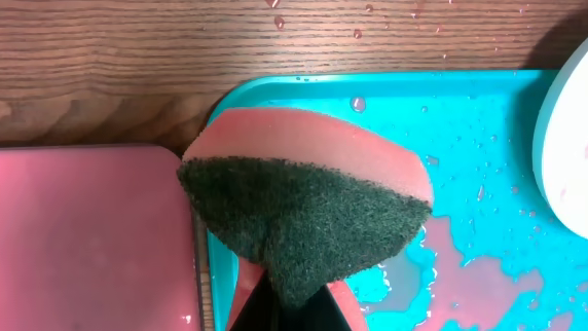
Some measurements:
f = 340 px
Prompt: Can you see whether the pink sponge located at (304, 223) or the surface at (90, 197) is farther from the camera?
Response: Out of the pink sponge located at (304, 223) and the surface at (90, 197), the one further from the camera is the surface at (90, 197).

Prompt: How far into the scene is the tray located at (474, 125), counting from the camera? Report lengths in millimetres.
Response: From the lens, the tray located at (474, 125) is about 247mm away.

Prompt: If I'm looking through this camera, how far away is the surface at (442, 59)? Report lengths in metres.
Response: The surface at (442, 59) sits 0.236m from the camera.

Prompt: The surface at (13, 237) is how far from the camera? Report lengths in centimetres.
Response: The z-distance from the camera to the surface at (13, 237) is 21.1cm.

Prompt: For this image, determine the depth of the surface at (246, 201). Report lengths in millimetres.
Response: The surface at (246, 201) has a depth from the camera of 71mm.

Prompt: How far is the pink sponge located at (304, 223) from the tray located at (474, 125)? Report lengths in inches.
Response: Going straight from the pink sponge located at (304, 223) to the tray located at (474, 125) covers 8.8in.

